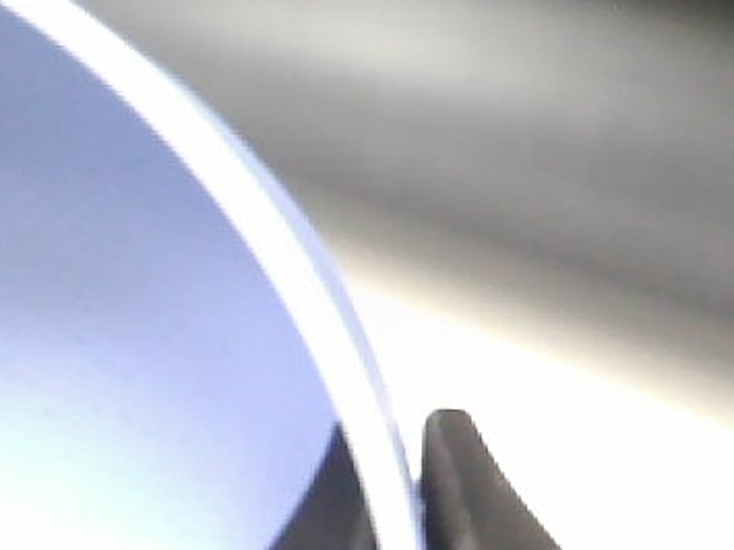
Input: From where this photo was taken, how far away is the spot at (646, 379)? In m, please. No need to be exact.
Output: Approximately 0.36 m
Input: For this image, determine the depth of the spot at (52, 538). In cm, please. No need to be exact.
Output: Approximately 15 cm
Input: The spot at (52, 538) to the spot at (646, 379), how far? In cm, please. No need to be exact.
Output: Approximately 25 cm
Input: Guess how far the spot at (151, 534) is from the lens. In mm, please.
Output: Approximately 146 mm
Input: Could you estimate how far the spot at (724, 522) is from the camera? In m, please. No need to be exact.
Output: Approximately 0.35 m
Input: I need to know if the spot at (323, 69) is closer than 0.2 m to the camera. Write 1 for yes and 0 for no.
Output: 0
